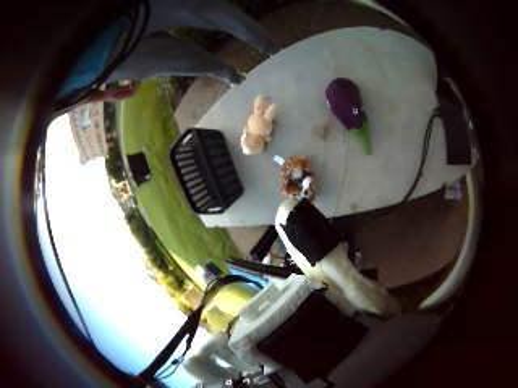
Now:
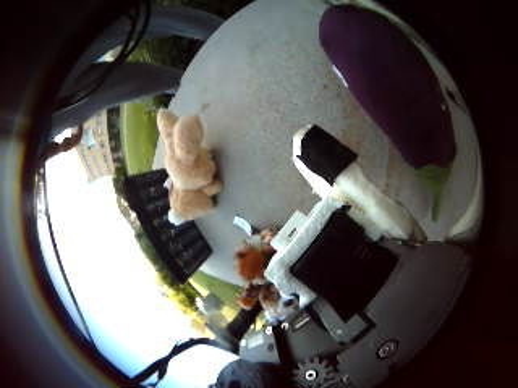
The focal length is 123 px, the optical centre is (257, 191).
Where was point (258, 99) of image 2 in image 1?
[298, 102]
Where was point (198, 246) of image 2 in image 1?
[236, 185]
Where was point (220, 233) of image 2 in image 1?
[259, 171]
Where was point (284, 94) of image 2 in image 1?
[309, 103]
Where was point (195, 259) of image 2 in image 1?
[234, 193]
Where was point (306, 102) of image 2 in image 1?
[316, 108]
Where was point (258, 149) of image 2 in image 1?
[295, 122]
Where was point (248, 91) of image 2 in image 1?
[294, 98]
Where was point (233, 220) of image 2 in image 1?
[273, 159]
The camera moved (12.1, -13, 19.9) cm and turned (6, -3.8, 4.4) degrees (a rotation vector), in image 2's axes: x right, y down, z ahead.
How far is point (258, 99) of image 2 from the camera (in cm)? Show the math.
Same point in image 1: (298, 102)
Lens distortion: too large to triangulate
Estimated depth ≈ 12.6 cm
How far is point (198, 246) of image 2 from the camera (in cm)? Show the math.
Same point in image 1: (236, 185)
Lens distortion: too large to triangulate
Estimated depth ≈ 32.5 cm
